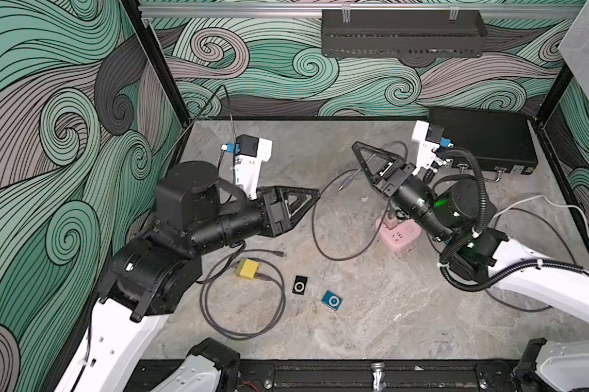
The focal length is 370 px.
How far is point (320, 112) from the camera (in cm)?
126.4
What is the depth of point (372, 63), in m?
1.117
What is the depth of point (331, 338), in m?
0.808
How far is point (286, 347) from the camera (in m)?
0.797
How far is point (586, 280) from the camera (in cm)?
46.9
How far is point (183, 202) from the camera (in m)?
0.418
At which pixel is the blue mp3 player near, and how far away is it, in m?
(331, 300), 0.852 m
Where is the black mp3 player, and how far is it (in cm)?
(299, 286), 87.3 cm
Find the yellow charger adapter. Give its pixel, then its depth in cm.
(245, 266), 89.4 cm
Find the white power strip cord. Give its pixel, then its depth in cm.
(528, 199), 96.8 cm
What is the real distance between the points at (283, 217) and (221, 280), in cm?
47.6
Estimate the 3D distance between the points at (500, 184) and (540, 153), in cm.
19.9
